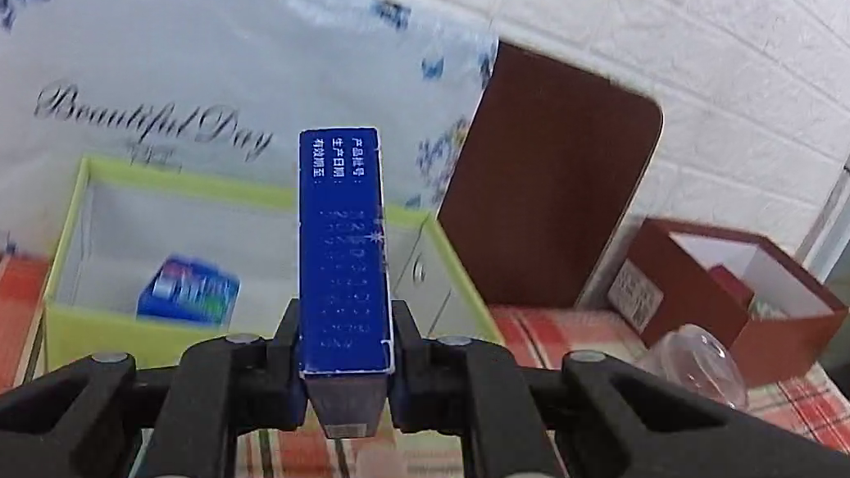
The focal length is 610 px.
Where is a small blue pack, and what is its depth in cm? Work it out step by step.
Pixel: (188, 288)
Opposite edges: (146, 285), (237, 298)
Apparent size = √((237 − 146)² + (298 − 285)²) = 92 px
Real size ≈ 6.0 cm
Depth = focal length × real size ÷ apparent size = 610 × 6.0 ÷ 92 = 39.8 cm
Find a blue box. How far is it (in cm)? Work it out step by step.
Pixel: (343, 259)
Opposite edges: (298, 283), (388, 283)
Apparent size = 388 − 298 = 90 px
Real size ≈ 1.7 cm
Depth = focal length × real size ÷ apparent size = 610 × 1.7 ÷ 90 = 11.5 cm
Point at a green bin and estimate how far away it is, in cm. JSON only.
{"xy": [129, 322], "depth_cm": 29.6}
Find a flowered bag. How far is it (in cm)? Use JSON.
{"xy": [161, 70], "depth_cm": 40.2}
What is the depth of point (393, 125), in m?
0.465
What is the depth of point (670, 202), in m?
0.627
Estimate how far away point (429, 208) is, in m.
0.510
